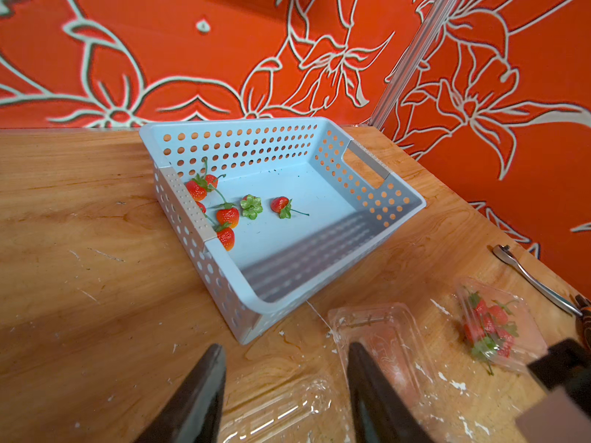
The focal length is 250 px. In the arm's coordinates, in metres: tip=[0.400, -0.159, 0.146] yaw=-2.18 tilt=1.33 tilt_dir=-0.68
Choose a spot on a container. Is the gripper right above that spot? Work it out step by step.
Container: pixel (505, 339)
Spot straight below the gripper: (230, 429)
Offset right in the picture ~ 0.293 m
Offset up in the picture ~ 0.086 m
Picture right, in the arm's axes = (cos(yaw), sin(yaw)) = (cos(-2.18), sin(-2.18)) = (-0.572, -0.820)
Picture up, in the arm's axes = (-sin(yaw), cos(yaw)) = (0.820, -0.572)
Move = offset right * picture right + offset up * picture up = 0.293 * (-0.572, -0.820) + 0.086 * (0.820, -0.572) = (-0.097, -0.289) m
Target = tip + move = (0.400, -0.159) + (-0.097, -0.289) = (0.303, -0.448) m
Distance to move = sqrt((-0.097)**2 + (-0.289)**2) = 0.305 m
Lined up (within 0.02 m)? 0.305 >= 0.02, so no
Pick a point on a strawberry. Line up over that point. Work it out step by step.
Strawberry: pixel (280, 205)
Spot straight below the gripper: (230, 429)
Offset right in the picture ~ 0.026 m
Offset up in the picture ~ 0.217 m
Picture right, in the arm's axes = (cos(yaw), sin(yaw)) = (cos(-2.18), sin(-2.18)) = (-0.572, -0.820)
Picture up, in the arm's axes = (-sin(yaw), cos(yaw)) = (0.820, -0.572)
Move = offset right * picture right + offset up * picture up = 0.026 * (-0.572, -0.820) + 0.217 * (0.820, -0.572) = (0.163, -0.145) m
Target = tip + move = (0.400, -0.159) + (0.163, -0.145) = (0.563, -0.304) m
Distance to move = sqrt(0.163**2 + (-0.145)**2) = 0.218 m
Already lined up (within 0.02 m)? 0.218 >= 0.02, so no
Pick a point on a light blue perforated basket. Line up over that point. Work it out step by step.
Light blue perforated basket: pixel (278, 157)
Spot straight below the gripper: (230, 429)
Offset right in the picture ~ 0.017 m
Offset up in the picture ~ 0.309 m
Picture right, in the arm's axes = (cos(yaw), sin(yaw)) = (cos(-2.18), sin(-2.18)) = (-0.572, -0.820)
Picture up, in the arm's axes = (-sin(yaw), cos(yaw)) = (0.820, -0.572)
Move = offset right * picture right + offset up * picture up = 0.017 * (-0.572, -0.820) + 0.309 * (0.820, -0.572) = (0.244, -0.191) m
Target = tip + move = (0.400, -0.159) + (0.244, -0.191) = (0.644, -0.350) m
Distance to move = sqrt(0.244**2 + (-0.191)**2) = 0.310 m
Already lined up (within 0.02 m)? 0.310 >= 0.02, so no
